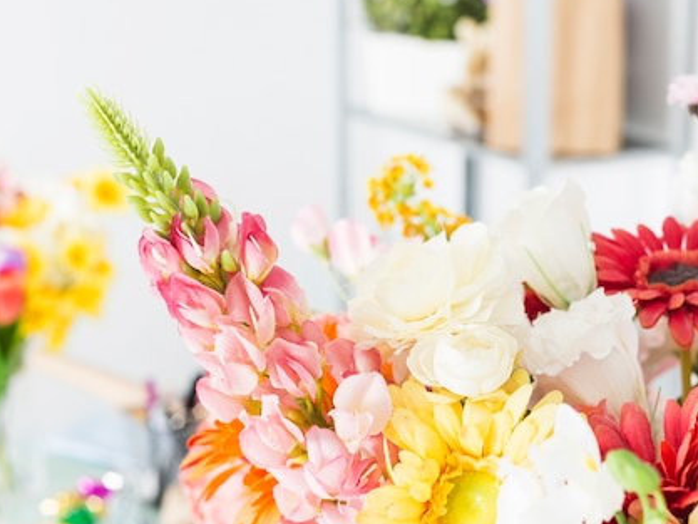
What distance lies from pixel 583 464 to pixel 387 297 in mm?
102

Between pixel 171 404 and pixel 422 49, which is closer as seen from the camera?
pixel 171 404

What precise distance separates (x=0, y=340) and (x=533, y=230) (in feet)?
3.56

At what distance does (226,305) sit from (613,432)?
12 centimetres

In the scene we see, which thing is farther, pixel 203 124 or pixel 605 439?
pixel 203 124

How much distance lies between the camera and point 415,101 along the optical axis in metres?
2.02

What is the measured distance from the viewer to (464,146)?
1.76m

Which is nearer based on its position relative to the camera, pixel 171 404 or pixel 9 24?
pixel 171 404

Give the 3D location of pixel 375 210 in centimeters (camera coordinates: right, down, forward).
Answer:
(1, -2, 52)

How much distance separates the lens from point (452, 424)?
1.16ft

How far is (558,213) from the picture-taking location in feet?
1.35

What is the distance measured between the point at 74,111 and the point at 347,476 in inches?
85.6

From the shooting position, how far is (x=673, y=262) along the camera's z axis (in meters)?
0.44

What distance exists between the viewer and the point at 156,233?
338 millimetres

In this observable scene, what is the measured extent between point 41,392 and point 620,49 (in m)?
1.49

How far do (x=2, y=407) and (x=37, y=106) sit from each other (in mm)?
1102

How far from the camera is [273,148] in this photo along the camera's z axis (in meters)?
2.56

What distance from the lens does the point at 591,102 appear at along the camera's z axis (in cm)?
156

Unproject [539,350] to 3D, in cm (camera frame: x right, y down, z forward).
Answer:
(6, 3, 38)

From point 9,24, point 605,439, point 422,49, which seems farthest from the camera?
point 9,24

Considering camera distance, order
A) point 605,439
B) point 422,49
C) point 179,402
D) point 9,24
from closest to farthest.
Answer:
point 605,439
point 179,402
point 422,49
point 9,24

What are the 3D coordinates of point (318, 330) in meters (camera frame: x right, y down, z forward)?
(-0.01, 0.02, 0.37)

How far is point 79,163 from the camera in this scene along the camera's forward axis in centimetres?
242
